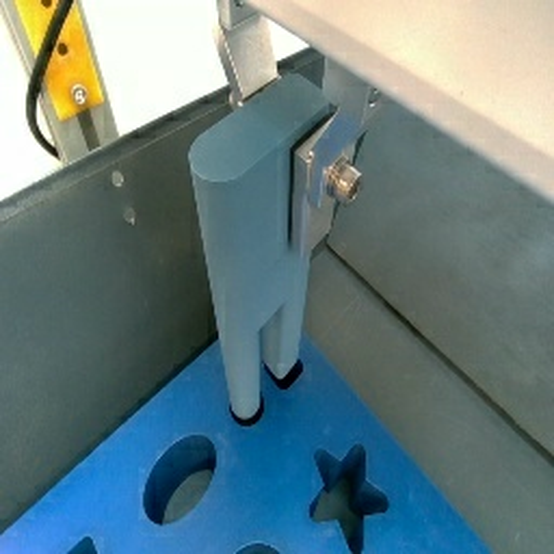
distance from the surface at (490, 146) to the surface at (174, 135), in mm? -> It's about 198 millimeters.
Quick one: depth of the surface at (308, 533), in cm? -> The depth is 18.3 centimeters.
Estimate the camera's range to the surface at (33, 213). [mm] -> About 181 millimeters from the camera.
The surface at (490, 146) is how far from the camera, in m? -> Depth: 0.061 meters.
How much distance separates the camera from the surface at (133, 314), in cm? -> Roughly 23.8 centimeters.
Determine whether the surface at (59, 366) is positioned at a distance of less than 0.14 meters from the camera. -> no
